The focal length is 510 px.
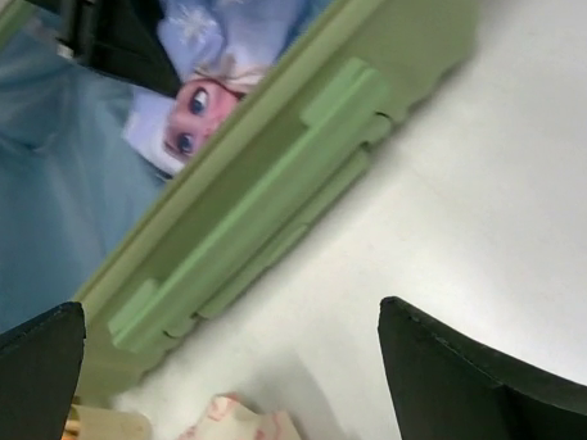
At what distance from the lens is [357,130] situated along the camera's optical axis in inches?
11.94

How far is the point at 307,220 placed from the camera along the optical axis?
34.2cm

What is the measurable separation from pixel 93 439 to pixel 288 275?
0.176 meters

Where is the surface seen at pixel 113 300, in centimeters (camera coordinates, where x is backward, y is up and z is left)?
(-30.1, -5.0, 11.0)

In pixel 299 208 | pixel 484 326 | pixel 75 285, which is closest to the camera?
pixel 484 326

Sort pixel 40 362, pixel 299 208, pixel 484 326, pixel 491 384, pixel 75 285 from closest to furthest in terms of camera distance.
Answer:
pixel 491 384 < pixel 40 362 < pixel 484 326 < pixel 299 208 < pixel 75 285

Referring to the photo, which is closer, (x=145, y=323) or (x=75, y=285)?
(x=145, y=323)

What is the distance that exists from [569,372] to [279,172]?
0.582ft

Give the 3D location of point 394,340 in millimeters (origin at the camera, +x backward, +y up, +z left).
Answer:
(-135, -32, -26)

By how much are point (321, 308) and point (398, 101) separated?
141 millimetres

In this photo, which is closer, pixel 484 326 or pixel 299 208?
pixel 484 326

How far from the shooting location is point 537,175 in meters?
0.302

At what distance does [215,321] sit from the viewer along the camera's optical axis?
0.383m

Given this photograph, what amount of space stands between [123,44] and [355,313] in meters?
0.272

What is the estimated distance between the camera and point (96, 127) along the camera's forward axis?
53.2cm

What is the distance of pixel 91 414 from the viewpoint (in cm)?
33.5

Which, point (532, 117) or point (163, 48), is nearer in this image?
point (532, 117)

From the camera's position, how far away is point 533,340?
268 millimetres

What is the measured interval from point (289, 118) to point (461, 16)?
0.413 ft

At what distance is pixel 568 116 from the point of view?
307mm

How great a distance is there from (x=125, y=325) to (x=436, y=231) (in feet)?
0.658

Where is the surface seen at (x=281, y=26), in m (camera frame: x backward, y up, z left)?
(-0.374, 0.140, 0.009)

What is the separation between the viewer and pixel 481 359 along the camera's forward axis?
97 mm
